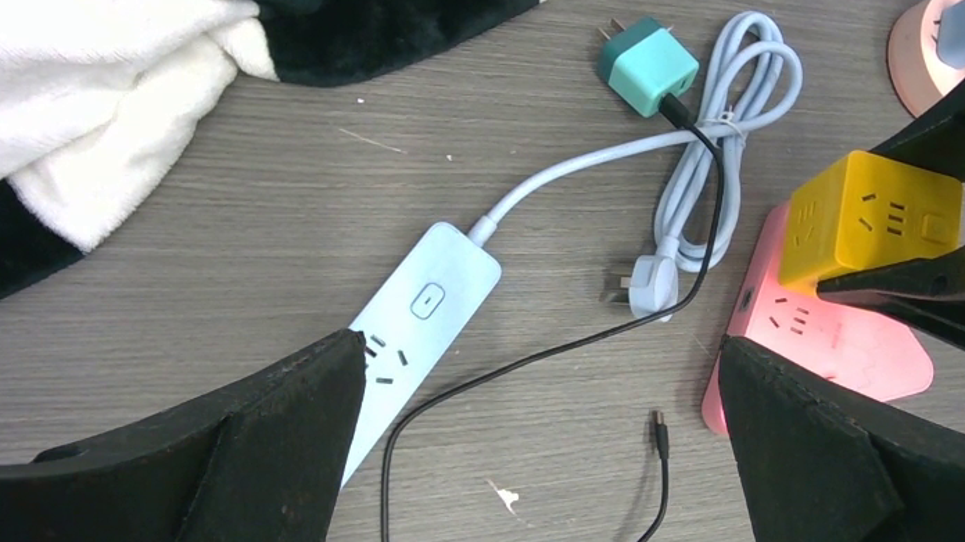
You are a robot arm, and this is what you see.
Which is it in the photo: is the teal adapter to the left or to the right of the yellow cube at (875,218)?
Left.
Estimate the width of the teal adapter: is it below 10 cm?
Yes.
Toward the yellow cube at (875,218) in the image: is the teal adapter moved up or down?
Down.
